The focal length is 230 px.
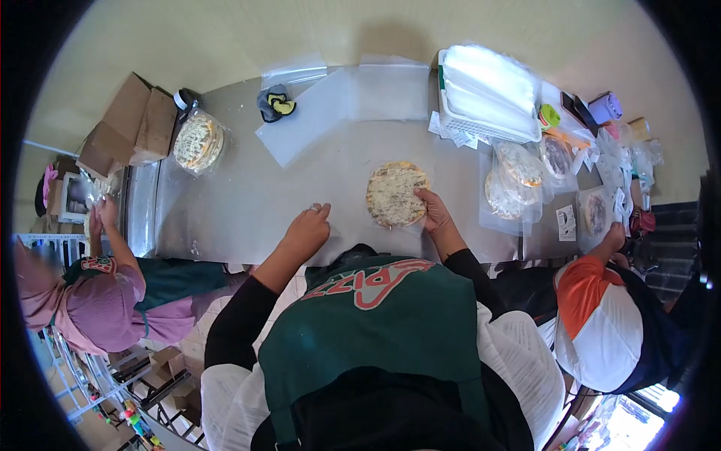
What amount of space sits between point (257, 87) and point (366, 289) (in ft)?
2.291

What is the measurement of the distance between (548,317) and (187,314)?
3.852 feet

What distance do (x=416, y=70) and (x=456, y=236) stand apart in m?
0.502

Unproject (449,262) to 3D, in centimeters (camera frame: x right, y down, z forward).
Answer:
(17.2, 7.0, 44.2)

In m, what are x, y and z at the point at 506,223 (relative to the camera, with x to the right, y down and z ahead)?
(0.392, -0.013, 0.550)

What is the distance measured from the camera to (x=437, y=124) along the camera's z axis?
1.873ft

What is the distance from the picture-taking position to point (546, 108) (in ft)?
1.428

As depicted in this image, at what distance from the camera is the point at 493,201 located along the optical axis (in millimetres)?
539

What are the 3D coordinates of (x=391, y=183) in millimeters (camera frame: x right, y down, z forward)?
(60, -99, 513)

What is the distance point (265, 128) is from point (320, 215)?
14.10 inches

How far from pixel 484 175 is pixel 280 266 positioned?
0.543m

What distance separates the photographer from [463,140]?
0.568m

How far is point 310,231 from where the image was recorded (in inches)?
15.23

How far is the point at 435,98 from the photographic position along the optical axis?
565 millimetres

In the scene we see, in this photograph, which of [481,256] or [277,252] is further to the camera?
[481,256]

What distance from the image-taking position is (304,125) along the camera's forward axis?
0.566 meters

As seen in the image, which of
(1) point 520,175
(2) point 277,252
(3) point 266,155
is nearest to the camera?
(2) point 277,252

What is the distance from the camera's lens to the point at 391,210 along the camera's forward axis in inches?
20.20

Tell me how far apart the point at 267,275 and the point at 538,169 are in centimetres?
71.0

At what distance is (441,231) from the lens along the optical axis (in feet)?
1.557

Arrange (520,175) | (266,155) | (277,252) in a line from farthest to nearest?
(266,155) > (520,175) > (277,252)

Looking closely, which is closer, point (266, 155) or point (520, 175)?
point (520, 175)
